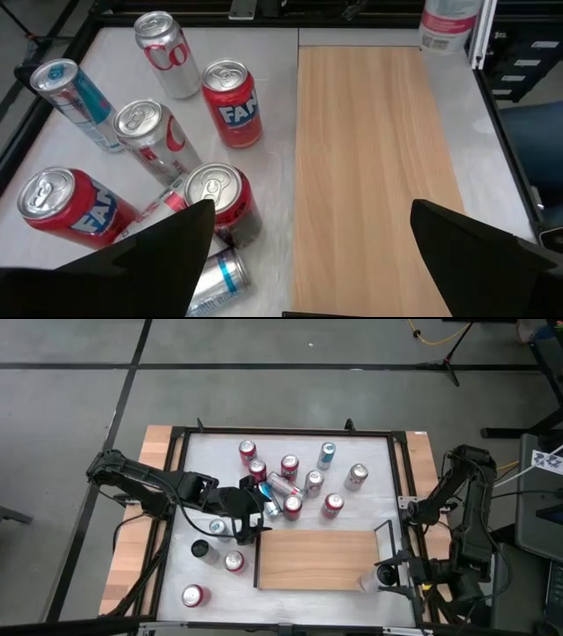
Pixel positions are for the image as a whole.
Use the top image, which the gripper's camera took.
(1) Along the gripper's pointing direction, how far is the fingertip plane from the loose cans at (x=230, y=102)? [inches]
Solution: approximately 9.4 in
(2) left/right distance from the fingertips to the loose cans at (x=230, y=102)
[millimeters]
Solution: left 73 mm
